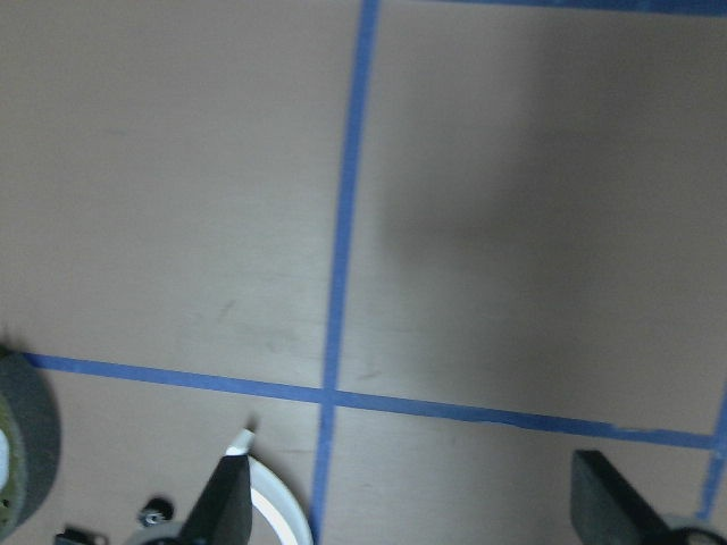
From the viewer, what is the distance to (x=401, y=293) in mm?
318

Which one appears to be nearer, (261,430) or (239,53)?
(239,53)

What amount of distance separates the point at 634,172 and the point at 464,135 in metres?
0.095

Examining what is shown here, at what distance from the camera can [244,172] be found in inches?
12.34

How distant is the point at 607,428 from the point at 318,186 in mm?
228

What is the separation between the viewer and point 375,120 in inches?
11.79

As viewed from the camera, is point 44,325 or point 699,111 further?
point 44,325

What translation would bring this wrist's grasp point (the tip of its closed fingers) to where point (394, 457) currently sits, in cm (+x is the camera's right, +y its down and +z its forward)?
(0.6, 6.0, 17.9)

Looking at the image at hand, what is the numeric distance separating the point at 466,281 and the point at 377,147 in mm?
94

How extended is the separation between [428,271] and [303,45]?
0.147m

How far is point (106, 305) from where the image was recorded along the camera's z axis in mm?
340

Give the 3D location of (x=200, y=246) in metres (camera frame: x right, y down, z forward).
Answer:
(-0.103, -0.017, 0.326)

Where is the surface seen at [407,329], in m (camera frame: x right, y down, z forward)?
(0.025, 0.034, 0.322)

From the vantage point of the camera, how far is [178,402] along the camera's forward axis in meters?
0.349

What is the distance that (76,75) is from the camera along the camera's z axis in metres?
0.313

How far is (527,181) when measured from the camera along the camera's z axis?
0.974 ft

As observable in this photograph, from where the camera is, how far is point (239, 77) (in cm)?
30.3

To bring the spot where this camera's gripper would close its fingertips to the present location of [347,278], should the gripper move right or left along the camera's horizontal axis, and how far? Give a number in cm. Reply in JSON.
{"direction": "left", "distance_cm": 2.4}

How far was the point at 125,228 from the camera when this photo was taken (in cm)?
32.9

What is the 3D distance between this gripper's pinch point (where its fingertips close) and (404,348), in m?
0.165

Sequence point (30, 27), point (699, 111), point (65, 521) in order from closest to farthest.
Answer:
1. point (699, 111)
2. point (30, 27)
3. point (65, 521)

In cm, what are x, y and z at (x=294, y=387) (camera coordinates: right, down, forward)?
(-4.6, 7.3, 33.8)

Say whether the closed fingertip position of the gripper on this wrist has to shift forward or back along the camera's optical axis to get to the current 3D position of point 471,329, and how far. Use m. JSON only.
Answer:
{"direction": "forward", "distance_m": 0.157}

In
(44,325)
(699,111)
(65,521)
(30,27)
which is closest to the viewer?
(699,111)

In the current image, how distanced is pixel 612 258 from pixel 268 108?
21.5 cm

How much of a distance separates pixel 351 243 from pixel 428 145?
72mm
